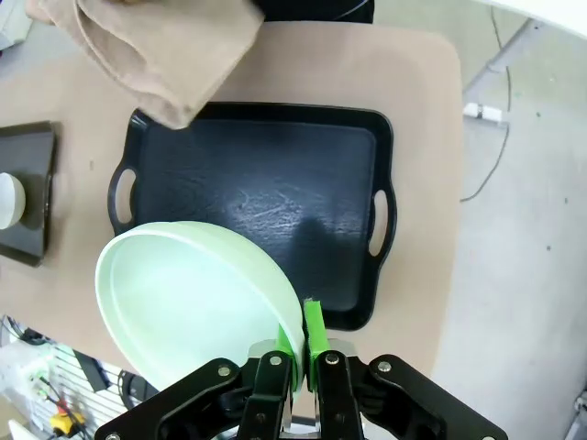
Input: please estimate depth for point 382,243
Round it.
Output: 17 inches
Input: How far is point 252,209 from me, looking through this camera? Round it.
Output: 18 inches
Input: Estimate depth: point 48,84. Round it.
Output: 20 inches
